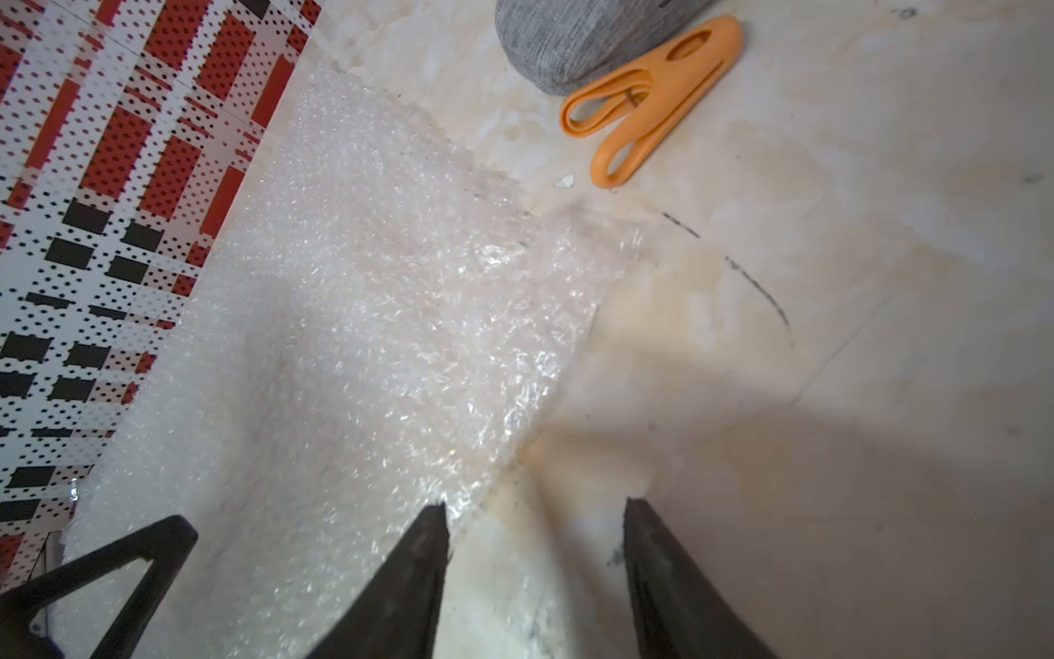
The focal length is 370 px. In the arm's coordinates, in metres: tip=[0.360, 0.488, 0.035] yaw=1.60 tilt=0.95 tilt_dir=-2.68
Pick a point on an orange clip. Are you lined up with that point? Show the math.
Orange clip: at (651, 98)
Going straight down, the gripper lands at: (561, 527)
Gap right in the image ≈ 0.042 m
Gap up in the image ≈ 0.119 m
Image right, in the arm's axes = (cos(yaw), sin(yaw)) = (cos(1.60), sin(1.60)) = (-0.029, 1.000)
Image up, in the arm's axes = (-sin(yaw), cos(yaw)) = (-1.000, -0.029)
Move = gap right × image right + gap up × image up = 0.042 × (-0.029, 1.000) + 0.119 × (-1.000, -0.029) = (-0.120, 0.039) m
Target = tip + move = (0.360, 0.488) + (-0.120, 0.039) = (0.240, 0.527) m
Length of the move = √((-0.120)² + 0.039²) = 0.126 m
Lined up (within 0.02 m)? 0.126 ≥ 0.02, so no
